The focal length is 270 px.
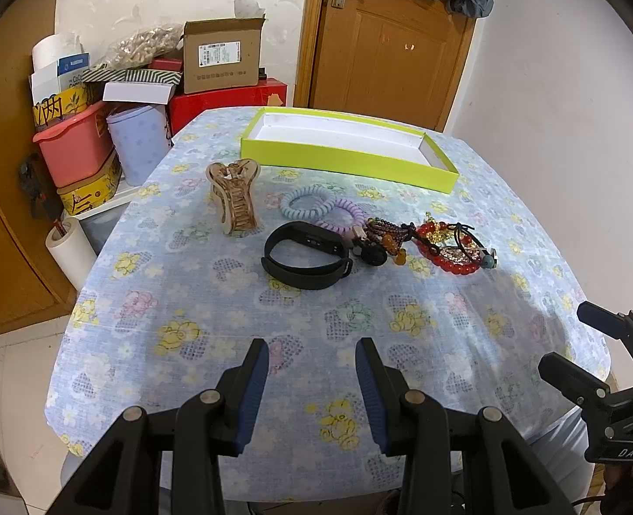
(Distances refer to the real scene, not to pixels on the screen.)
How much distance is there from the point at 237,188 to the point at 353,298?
0.126 meters

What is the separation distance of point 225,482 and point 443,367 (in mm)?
154

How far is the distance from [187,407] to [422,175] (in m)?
0.334

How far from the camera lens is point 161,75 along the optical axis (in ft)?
1.762

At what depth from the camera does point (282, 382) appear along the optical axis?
0.464 ft

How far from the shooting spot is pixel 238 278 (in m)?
0.189

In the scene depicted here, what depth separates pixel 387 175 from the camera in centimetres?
31.4

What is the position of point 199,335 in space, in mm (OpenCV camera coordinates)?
(-74, 49, 154)

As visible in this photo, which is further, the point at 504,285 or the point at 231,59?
the point at 231,59

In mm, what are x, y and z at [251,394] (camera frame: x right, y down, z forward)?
(-22, 46, 81)

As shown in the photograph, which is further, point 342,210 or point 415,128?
point 415,128

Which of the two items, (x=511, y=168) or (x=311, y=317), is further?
(x=511, y=168)

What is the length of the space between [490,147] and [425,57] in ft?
1.927

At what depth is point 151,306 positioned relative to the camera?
0.529 feet

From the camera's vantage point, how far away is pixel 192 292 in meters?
0.175

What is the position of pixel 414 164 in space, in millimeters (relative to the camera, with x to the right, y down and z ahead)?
(118, -115, 298)

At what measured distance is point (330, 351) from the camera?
0.524ft

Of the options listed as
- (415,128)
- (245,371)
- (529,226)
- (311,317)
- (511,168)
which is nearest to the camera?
(245,371)

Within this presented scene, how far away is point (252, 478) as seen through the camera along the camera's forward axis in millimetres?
99

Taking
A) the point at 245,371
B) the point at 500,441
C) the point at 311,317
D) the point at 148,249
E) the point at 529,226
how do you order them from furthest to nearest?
the point at 529,226
the point at 148,249
the point at 311,317
the point at 245,371
the point at 500,441

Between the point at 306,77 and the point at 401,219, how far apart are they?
0.945 meters

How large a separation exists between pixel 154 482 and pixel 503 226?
411 millimetres

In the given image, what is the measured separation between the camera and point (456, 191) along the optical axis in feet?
1.111
